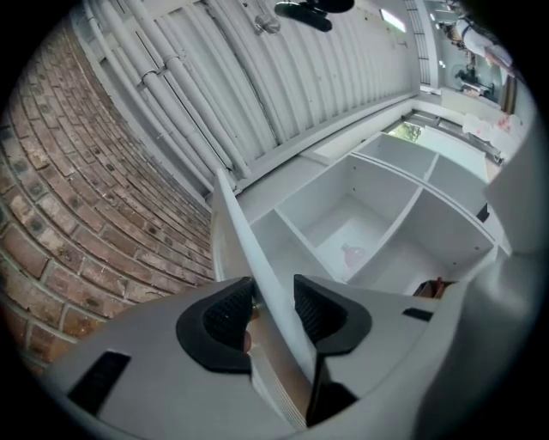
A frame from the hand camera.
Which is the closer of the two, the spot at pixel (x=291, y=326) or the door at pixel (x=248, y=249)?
The spot at pixel (x=291, y=326)
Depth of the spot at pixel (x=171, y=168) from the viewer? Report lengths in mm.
Approximately 754 mm
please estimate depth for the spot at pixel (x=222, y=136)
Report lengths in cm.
Approximately 71.1 cm
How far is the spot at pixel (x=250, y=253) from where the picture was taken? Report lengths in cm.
Approximately 11.9 cm
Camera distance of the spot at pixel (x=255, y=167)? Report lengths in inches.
Approximately 47.3 in
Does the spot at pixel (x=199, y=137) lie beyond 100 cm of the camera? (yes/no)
No
